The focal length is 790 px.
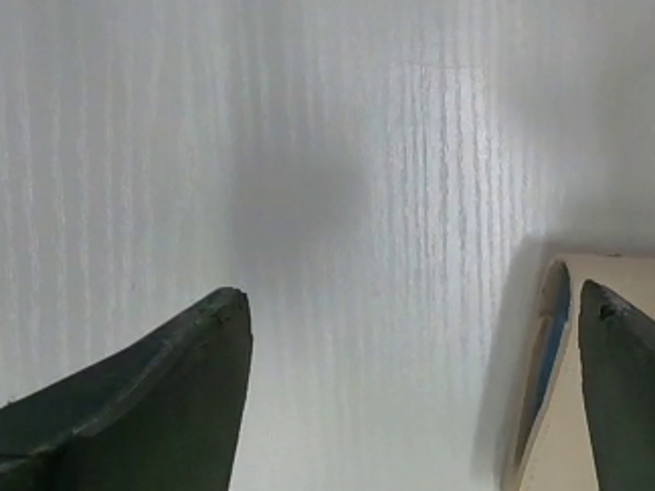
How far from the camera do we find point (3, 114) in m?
0.18

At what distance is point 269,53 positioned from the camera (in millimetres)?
185

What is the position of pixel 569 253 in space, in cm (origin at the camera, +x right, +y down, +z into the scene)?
(6.4, 0.2, 20.3)

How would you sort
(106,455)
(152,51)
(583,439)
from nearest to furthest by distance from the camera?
1. (106,455)
2. (152,51)
3. (583,439)

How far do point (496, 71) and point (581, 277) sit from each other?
5.8cm

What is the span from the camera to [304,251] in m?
0.20

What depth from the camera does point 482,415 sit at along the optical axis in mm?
222

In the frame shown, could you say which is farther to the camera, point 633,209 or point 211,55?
point 633,209

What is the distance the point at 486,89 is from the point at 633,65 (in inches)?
1.71

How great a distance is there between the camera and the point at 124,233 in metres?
0.19

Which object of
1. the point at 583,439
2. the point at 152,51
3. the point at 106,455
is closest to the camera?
the point at 106,455

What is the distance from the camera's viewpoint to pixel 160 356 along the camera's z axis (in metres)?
0.11

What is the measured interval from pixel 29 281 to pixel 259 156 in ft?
0.20

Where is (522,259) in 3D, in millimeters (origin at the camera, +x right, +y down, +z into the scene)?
(53, 4, 212)

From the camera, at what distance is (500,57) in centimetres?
19.6

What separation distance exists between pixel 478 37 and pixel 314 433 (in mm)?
111

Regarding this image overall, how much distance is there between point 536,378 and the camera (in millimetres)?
216

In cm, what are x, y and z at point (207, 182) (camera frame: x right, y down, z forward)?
(-2.8, -1.5, 19.0)

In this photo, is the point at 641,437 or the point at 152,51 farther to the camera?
the point at 152,51

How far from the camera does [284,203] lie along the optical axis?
195 mm

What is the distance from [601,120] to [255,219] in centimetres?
9.6

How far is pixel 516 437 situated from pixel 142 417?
0.15 meters
